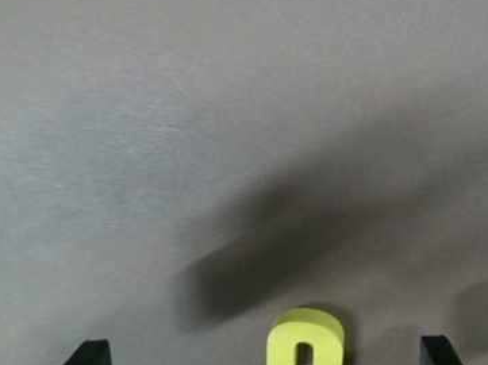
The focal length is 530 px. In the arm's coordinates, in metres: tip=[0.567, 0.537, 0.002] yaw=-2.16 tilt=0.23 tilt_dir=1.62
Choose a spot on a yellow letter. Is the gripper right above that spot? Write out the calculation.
Yellow letter: pixel (307, 329)
Going straight down, the gripper lands at: (267, 345)
Offset right in the picture ≈ 0.013 m
Offset up in the picture ≈ 0.009 m
Picture right, in the arm's axes = (cos(yaw), sin(yaw)) = (cos(-2.16), sin(-2.16)) = (-0.556, -0.831)
Picture up, in the arm's axes = (-sin(yaw), cos(yaw)) = (0.831, -0.556)
Move = offset right * picture right + offset up * picture up = 0.013 * (-0.556, -0.831) + 0.009 * (0.831, -0.556) = (0.000, -0.016) m
Goal = tip + move = (0.567, 0.537) + (0.000, -0.016) = (0.567, 0.521) m
Length of the move = sqrt(0.000^2 + (-0.016)^2) = 0.016 m
Lined up (within 0.02 m)? 0.016 < 0.02, so yes
